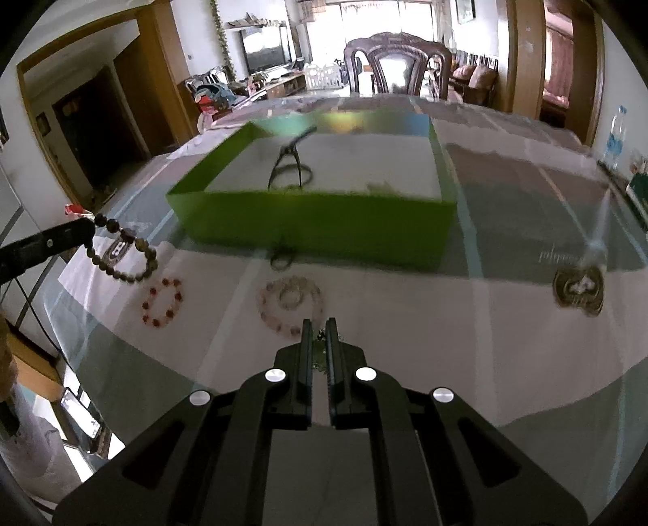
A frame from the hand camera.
| measured distance the surface at (191, 260) to the surface at (308, 476) | 24.5 cm |
| measured depth of the surface at (308, 476) | 11.6 cm |
| the surface at (453, 352) depth estimate | 15.6 cm |
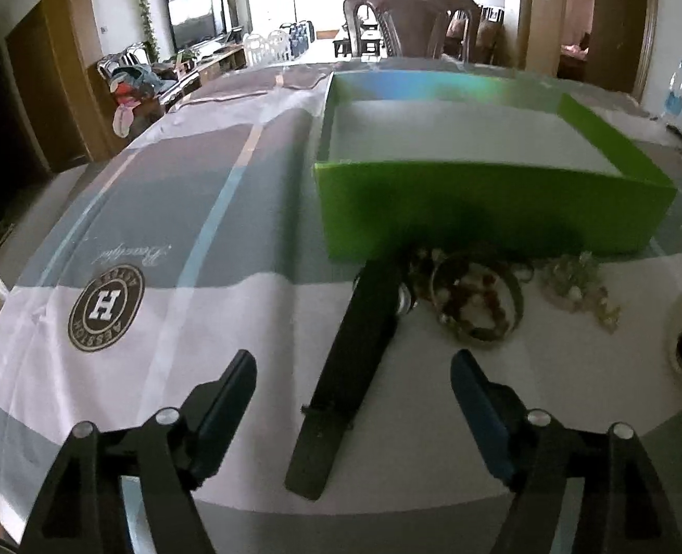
| measured distance the surface at (238, 181) to the surface at (397, 211) | 18.3 cm |
| measured depth of the surface at (387, 377) | 15.5 cm |
| the surface at (546, 410) depth estimate | 13.0 cm |
